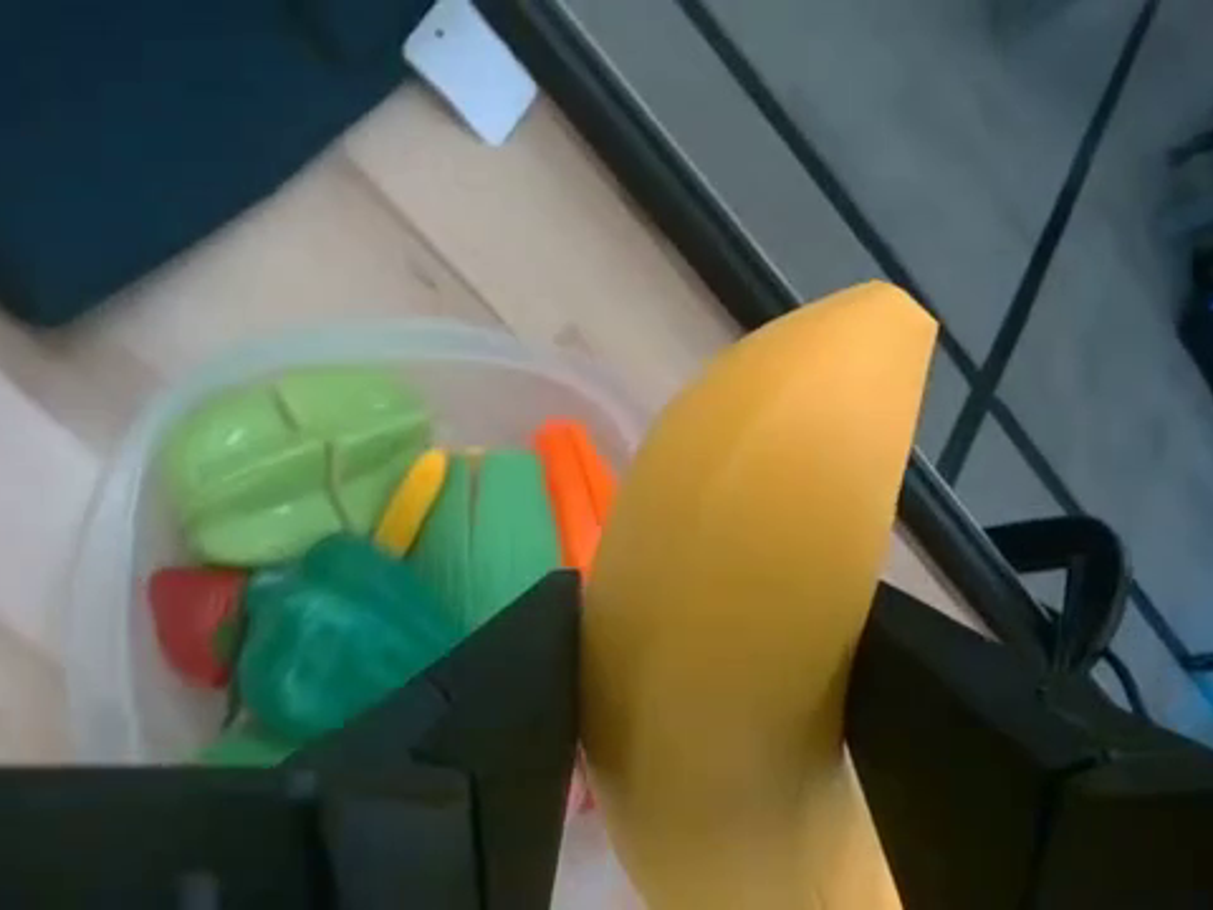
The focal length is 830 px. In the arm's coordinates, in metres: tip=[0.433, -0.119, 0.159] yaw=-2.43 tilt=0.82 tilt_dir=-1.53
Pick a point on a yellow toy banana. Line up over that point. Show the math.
Yellow toy banana: pixel (754, 557)
Going straight down, the gripper lands at: (431, 630)
Gap right in the picture ≈ -0.014 m, after correcting for the viewing angle (in raw pixels, the point is right of the landing spot)
Gap up in the picture ≈ 0.002 m
Picture right, in the arm's axes = (cos(yaw), sin(yaw)) = (cos(-2.43), sin(-2.43)) = (-0.757, -0.653)
Picture up, in the arm's axes = (-sin(yaw), cos(yaw)) = (0.653, -0.757)
Move = gap right × picture right + gap up × picture up = -0.014 × (-0.757, -0.653) + 0.002 × (0.653, -0.757) = (0.012, 0.008) m
Goal = tip + move = (0.433, -0.119) + (0.012, 0.008) = (0.445, -0.111) m
Length of the move = √(0.012² + 0.008²) = 0.014 m
Lined up already (within 0.02 m)? 0.014 < 0.02, so yes
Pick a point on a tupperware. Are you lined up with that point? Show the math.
Tupperware: pixel (104, 570)
Going straight down, the gripper lands at: (431, 630)
Gap right in the picture ≈ -0.067 m
Gap up in the picture ≈ 0.013 m
Picture right, in the arm's axes = (cos(yaw), sin(yaw)) = (cos(-2.43), sin(-2.43)) = (-0.757, -0.653)
Picture up, in the arm's axes = (-sin(yaw), cos(yaw)) = (0.653, -0.757)
Move = gap right × picture right + gap up × picture up = -0.067 × (-0.757, -0.653) + 0.013 × (0.653, -0.757) = (0.059, 0.034) m
Goal = tip + move = (0.433, -0.119) + (0.059, 0.034) = (0.492, -0.085) m
Length of the move = √(0.059² + 0.034²) = 0.068 m
Lined up (within 0.02 m)? 0.068 ≥ 0.02, so no
